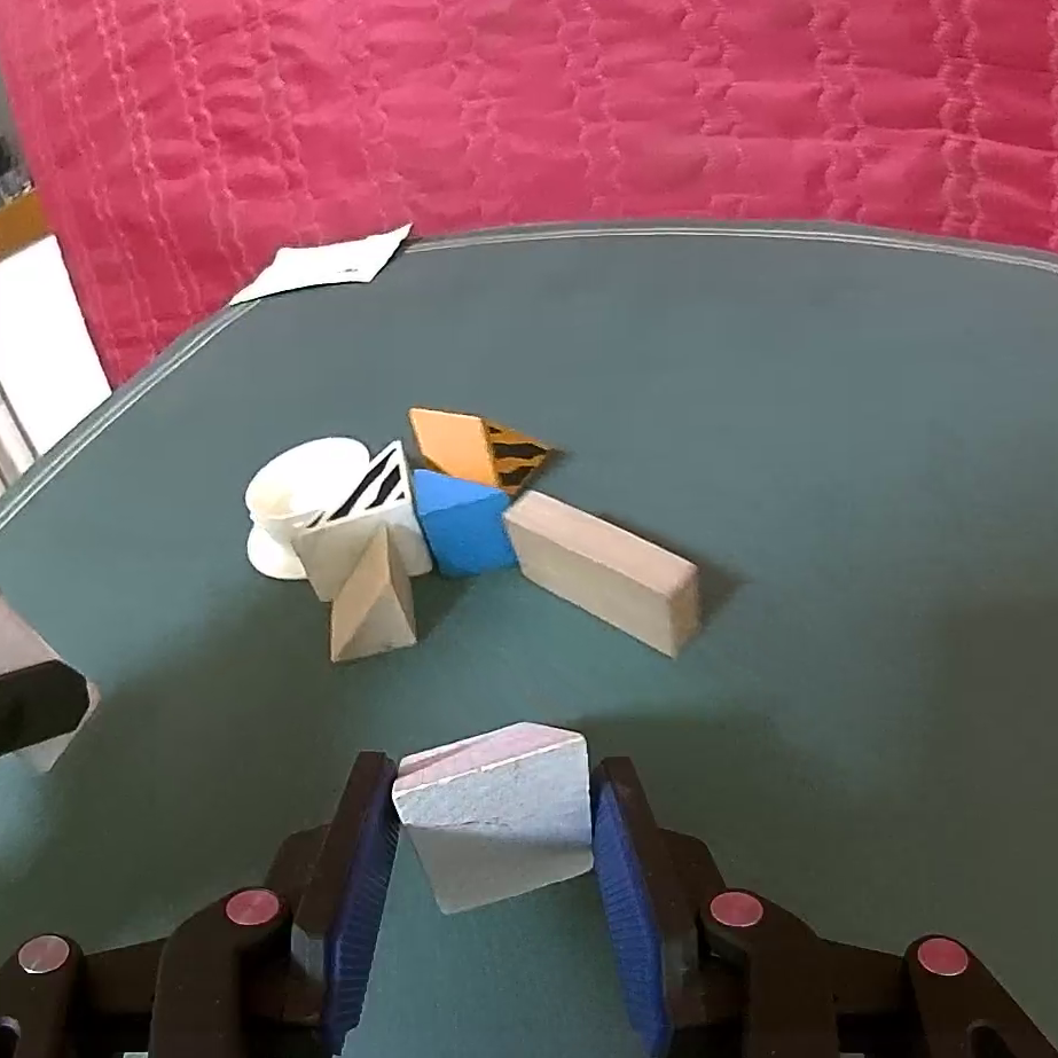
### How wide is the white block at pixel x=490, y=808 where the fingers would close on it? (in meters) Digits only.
0.029

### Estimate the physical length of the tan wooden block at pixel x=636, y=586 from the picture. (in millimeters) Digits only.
63

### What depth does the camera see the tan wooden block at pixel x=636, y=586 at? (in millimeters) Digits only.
181

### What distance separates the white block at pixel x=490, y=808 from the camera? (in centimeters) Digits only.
10.8

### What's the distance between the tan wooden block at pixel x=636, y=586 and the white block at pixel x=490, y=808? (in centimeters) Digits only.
8.9

